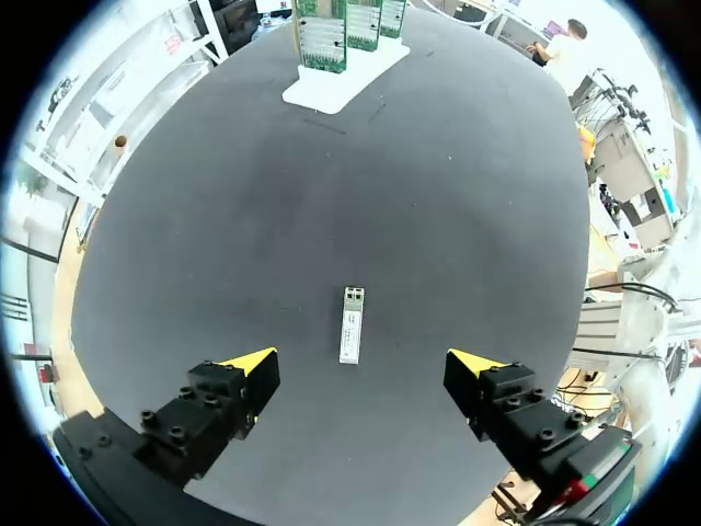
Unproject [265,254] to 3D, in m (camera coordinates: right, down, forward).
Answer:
(-0.077, -0.011, 0.174)

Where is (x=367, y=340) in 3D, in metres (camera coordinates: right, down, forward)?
(0.005, 0.053, 0.165)

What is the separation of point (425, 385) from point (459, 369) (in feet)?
0.274

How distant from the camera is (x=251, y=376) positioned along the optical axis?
3.01 inches

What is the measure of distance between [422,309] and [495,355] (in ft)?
0.275

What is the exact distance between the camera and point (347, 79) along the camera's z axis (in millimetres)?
217

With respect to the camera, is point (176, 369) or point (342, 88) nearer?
point (176, 369)

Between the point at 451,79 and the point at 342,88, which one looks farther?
the point at 451,79

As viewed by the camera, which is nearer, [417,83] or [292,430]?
[292,430]

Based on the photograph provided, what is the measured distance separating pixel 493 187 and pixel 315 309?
207mm

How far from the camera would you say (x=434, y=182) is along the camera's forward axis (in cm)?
19.6

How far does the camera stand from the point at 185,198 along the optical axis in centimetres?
18.0

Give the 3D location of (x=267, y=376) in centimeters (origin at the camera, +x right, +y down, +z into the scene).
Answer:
(-4.3, 5.0, 9.1)

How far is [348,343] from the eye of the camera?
0.162 meters

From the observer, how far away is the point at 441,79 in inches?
9.27

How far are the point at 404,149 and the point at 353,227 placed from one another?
0.322ft

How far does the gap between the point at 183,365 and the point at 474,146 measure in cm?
37.0

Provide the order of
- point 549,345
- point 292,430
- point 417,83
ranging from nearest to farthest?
point 292,430 → point 549,345 → point 417,83

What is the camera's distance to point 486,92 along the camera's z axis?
23.9cm

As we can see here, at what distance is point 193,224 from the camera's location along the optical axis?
0.176 metres

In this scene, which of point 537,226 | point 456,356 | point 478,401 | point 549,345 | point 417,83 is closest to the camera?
point 478,401

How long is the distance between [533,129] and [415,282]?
12.68 inches

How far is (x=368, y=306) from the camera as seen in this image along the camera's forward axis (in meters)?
0.170
